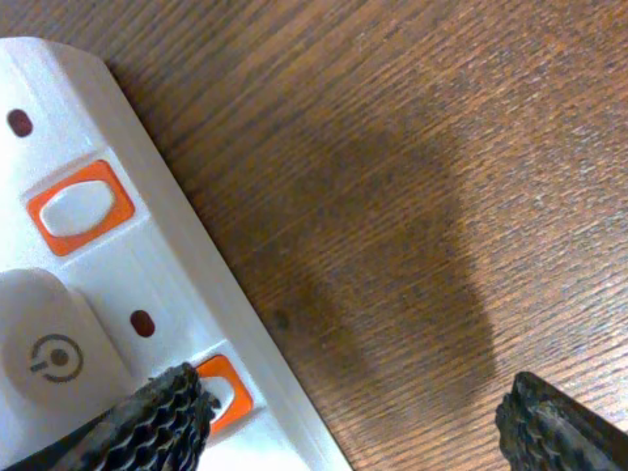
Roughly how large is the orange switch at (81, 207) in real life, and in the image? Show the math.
True size ~ 2.2 cm
Opposite edges: (41, 232), (121, 184)
Size in the image = sqrt((121 - 41)**2 + (232 - 184)**2) = 93 px
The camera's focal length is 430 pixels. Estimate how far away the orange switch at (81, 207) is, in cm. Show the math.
Depth = focal length * true size / size in the image = 430 * 2.2 / 93 = 10.2 cm
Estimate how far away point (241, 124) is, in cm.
11.3
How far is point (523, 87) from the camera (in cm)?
9.6
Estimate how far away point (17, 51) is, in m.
0.097
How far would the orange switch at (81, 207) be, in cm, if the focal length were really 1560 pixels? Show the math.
Depth = focal length * true size / size in the image = 1560 * 2.2 / 93 = 36.9 cm
